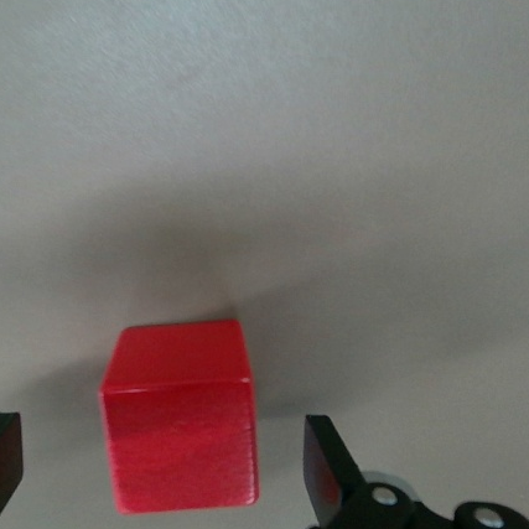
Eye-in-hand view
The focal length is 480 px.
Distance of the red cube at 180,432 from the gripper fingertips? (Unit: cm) 3.0
